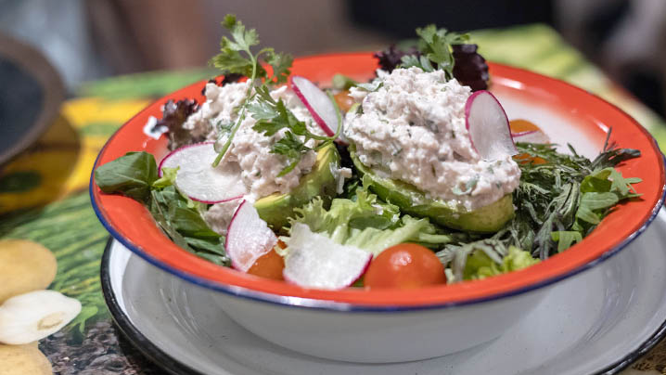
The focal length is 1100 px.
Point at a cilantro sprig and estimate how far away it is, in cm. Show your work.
Location: (246, 66)
Endpoints: (216, 166), (251, 29)
Apparent size = √((251 - 216)² + (166 - 29)²) = 141 px
Actual size ≈ 6.0 cm
Distance = focal length × actual size / apparent size = 1100 × 6.0 / 141 = 46.8 cm
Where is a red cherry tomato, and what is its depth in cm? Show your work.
Location: (404, 268)
Endpoints: (365, 272), (442, 265)
Apparent size = √((442 - 365)² + (272 - 265)²) = 77 px
Actual size ≈ 2.7 cm
Distance = focal length × actual size / apparent size = 1100 × 2.7 / 77 = 38.6 cm
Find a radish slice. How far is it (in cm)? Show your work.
Location: (322, 261)
Endpoints: (288, 252), (365, 271)
Apparent size = √((365 - 288)² + (271 - 252)²) = 79 px
Actual size ≈ 2.8 cm
Distance = focal length × actual size / apparent size = 1100 × 2.8 / 79 = 39.0 cm
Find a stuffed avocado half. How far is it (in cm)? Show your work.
Location: (436, 206)
Endpoints: (354, 165), (508, 221)
Apparent size = √((508 - 354)² + (221 - 165)²) = 164 px
Actual size ≈ 6.2 cm
Distance = focal length × actual size / apparent size = 1100 × 6.2 / 164 = 41.6 cm
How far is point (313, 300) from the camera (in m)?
0.357
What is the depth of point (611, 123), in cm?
47.0
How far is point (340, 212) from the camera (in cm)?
41.4
